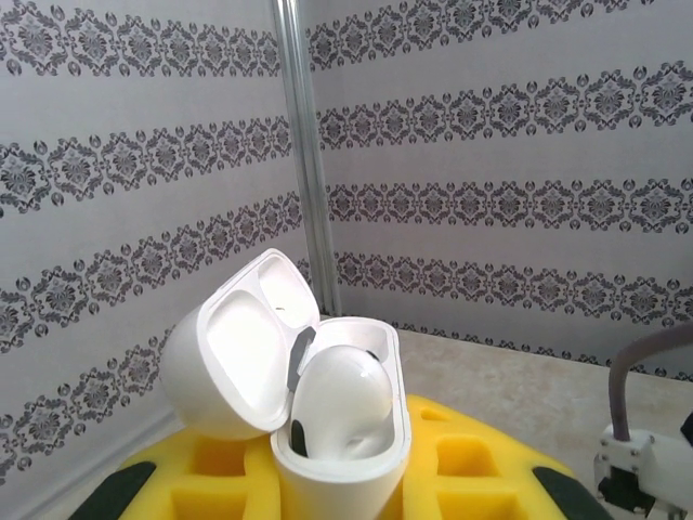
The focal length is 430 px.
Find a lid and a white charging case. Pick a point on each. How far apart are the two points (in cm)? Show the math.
Lid: pixel (233, 359), depth ≈ 6.6 cm
White charging case: pixel (326, 481), depth ≈ 5.5 cm
Gap in the image plane ≈ 2.0 cm
Depth gap = 6.6 - 5.5 = 1.1 cm
Total distance = √(gap in the image plane² + depth gap²) = √(2.0² + 1.1²) = 2.3 cm
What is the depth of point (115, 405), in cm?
54.1
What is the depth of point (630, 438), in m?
0.25
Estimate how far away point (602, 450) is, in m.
0.25
